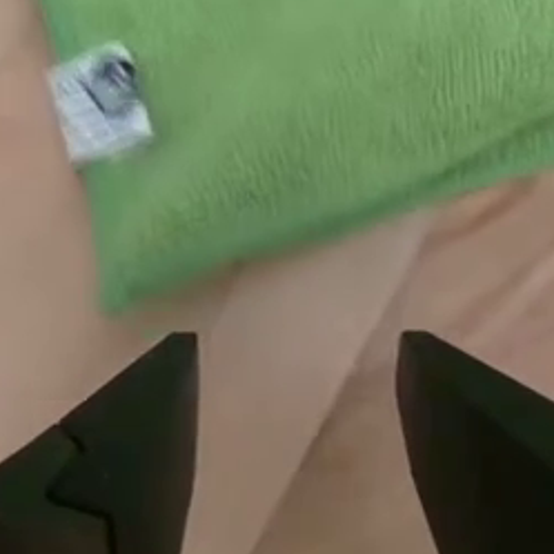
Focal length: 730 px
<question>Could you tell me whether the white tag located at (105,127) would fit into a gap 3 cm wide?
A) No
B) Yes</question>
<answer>B)</answer>
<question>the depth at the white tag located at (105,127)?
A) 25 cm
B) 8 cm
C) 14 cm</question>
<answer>C)</answer>
